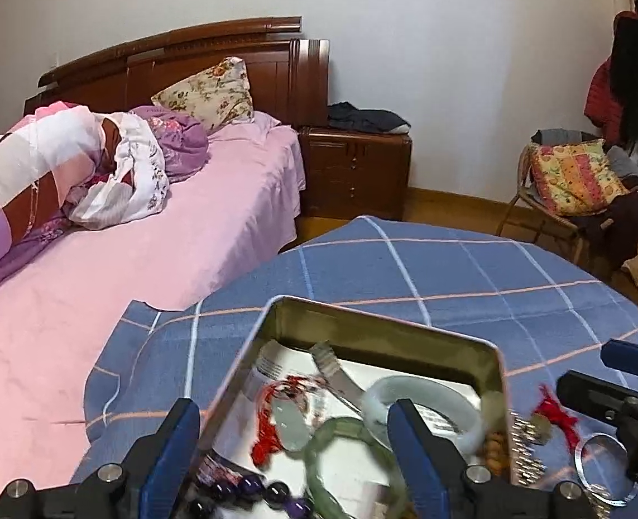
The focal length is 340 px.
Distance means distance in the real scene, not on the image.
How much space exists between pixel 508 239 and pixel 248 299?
33.2cm

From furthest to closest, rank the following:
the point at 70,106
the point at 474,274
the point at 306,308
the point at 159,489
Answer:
1. the point at 70,106
2. the point at 474,274
3. the point at 306,308
4. the point at 159,489

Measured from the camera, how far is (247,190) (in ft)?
3.01

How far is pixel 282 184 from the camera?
1168 millimetres

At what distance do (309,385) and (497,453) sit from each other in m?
0.12

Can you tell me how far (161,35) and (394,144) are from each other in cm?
139.9

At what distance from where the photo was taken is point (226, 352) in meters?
0.22

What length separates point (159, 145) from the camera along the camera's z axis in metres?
0.93

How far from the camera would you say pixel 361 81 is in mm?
1738

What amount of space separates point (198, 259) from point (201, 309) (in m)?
0.38

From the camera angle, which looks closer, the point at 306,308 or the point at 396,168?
the point at 306,308

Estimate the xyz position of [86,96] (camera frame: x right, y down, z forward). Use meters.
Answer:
(-1.345, -1.059, 1.563)

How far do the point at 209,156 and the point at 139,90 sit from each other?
34.33 inches

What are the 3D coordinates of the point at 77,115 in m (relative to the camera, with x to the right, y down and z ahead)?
(-0.610, -0.410, 0.681)

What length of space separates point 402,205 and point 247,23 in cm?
125.8

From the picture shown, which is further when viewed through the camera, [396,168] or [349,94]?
[349,94]

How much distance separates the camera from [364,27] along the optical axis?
1565mm

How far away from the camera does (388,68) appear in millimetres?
1686

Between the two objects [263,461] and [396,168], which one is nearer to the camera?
[263,461]

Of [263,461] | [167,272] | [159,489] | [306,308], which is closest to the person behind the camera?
[159,489]

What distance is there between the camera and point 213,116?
138.9 cm

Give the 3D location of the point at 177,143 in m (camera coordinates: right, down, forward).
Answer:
(-0.434, -0.380, 0.980)

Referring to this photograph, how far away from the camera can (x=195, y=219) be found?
754 millimetres
